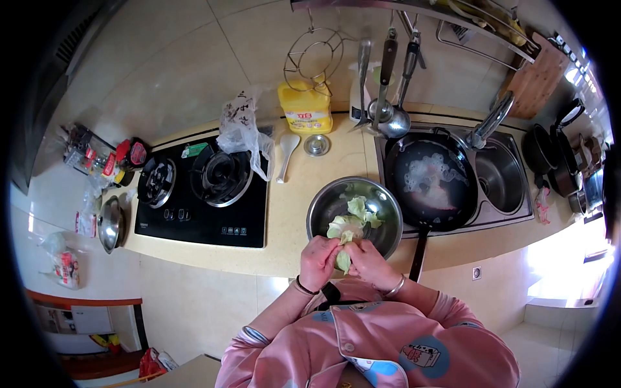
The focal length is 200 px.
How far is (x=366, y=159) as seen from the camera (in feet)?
2.059

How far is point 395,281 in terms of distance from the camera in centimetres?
32.9

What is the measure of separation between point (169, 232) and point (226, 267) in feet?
1.044

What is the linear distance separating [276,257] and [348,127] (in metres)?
0.490

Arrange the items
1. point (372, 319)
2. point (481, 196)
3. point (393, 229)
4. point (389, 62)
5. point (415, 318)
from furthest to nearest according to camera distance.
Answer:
point (481, 196)
point (393, 229)
point (389, 62)
point (372, 319)
point (415, 318)

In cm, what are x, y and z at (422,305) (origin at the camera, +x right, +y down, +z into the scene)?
(20.5, 20.8, 29.5)

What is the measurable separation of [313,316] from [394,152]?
0.572 metres

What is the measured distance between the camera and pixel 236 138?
0.564 meters

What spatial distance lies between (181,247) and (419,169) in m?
0.923

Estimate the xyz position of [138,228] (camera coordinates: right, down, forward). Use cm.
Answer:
(-84.9, 16.0, 66.8)

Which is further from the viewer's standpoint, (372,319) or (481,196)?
(481,196)

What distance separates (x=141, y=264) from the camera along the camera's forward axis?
4.677 feet

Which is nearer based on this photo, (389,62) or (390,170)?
(389,62)

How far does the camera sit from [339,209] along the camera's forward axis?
586 mm

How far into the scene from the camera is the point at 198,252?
0.616 metres

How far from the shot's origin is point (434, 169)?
615 millimetres

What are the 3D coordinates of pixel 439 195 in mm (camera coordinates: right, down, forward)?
(428, 0, 588)

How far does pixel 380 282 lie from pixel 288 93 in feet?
1.711

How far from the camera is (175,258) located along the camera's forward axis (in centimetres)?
61.9

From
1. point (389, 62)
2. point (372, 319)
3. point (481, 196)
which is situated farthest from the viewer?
point (481, 196)

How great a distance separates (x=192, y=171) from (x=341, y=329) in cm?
65.2

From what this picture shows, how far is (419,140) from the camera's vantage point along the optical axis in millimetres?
664
